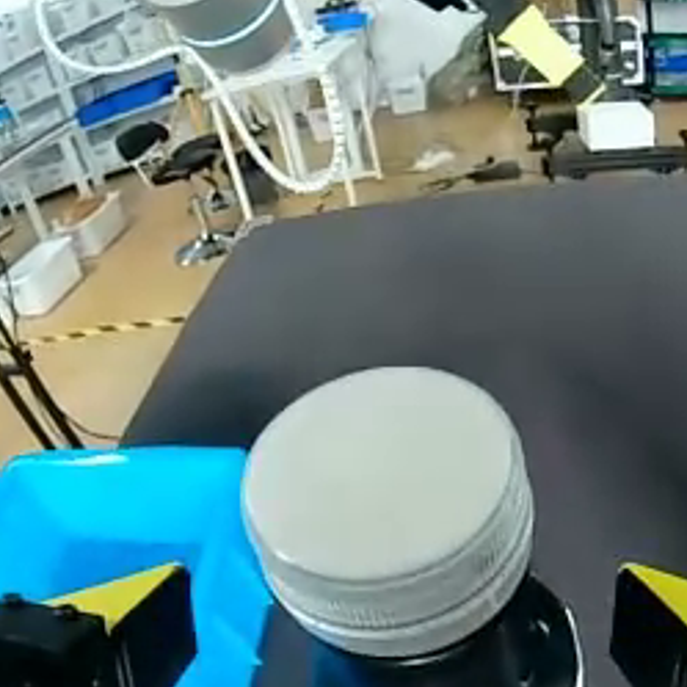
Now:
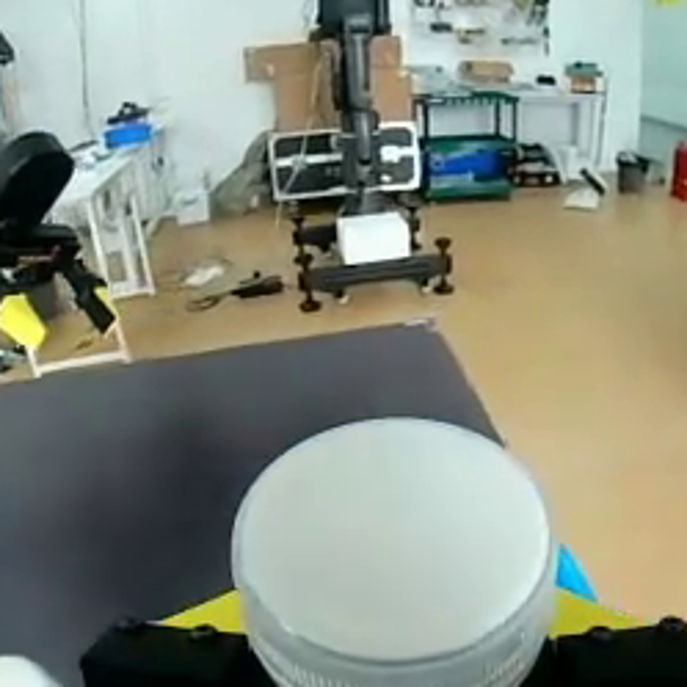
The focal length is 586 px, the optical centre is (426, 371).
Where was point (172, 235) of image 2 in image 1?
[388, 124]
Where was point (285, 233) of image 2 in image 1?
[517, 120]
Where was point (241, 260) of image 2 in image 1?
[471, 146]
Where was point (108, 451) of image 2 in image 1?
[515, 267]
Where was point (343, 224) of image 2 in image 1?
[584, 111]
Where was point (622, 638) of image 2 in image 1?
on the gripper
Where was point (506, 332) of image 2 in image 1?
out of view
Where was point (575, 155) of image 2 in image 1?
out of view
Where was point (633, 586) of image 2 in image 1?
out of view
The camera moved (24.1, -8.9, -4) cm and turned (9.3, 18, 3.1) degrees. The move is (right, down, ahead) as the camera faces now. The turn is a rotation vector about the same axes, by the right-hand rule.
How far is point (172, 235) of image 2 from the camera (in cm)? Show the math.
Same point in image 1: (388, 124)
Lens distortion: too large to triangulate
Estimated depth ≈ 351.2 cm
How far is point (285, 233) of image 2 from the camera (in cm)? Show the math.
Same point in image 1: (517, 120)
Lens distortion: too large to triangulate
Estimated depth ≈ 341.1 cm
